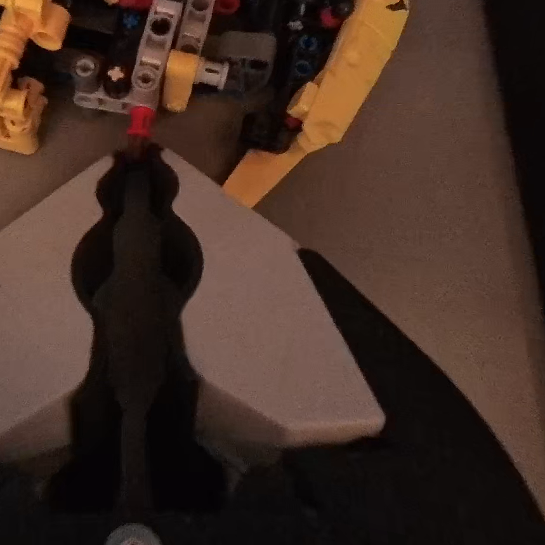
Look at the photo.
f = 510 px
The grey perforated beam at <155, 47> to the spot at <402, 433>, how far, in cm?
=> about 10.3 centimetres
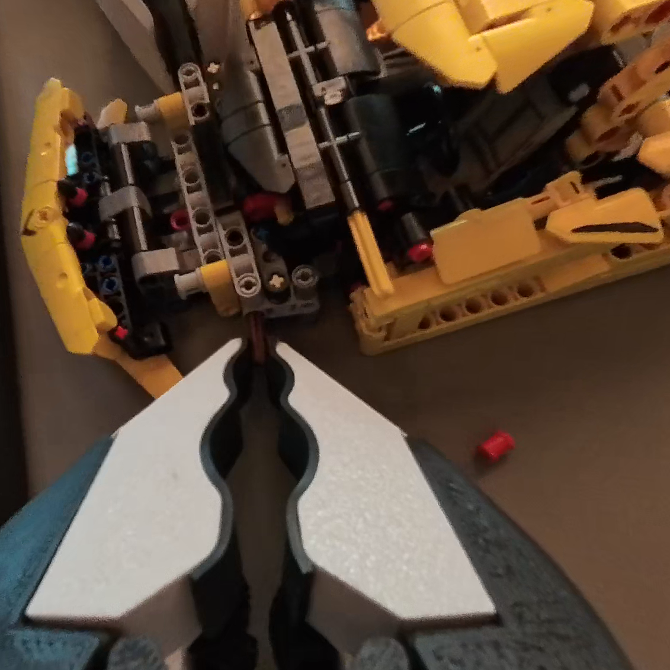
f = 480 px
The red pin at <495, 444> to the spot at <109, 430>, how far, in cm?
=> about 12.0 centimetres
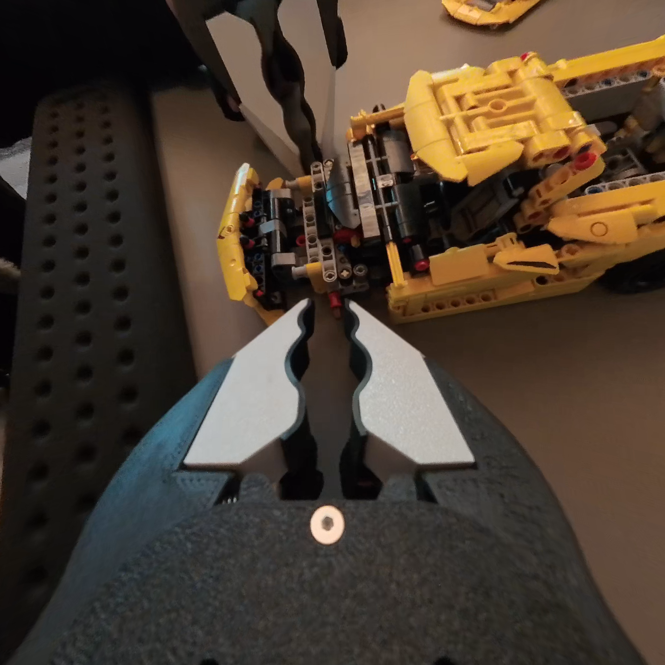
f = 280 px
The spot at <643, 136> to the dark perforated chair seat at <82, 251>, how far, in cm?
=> about 32.8 centimetres
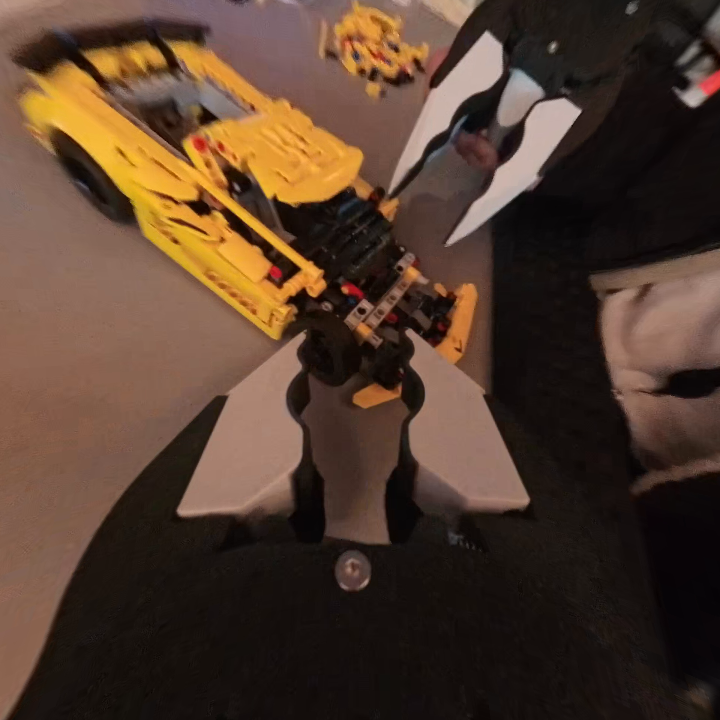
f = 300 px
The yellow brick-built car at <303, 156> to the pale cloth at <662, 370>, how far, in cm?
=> about 36.3 centimetres
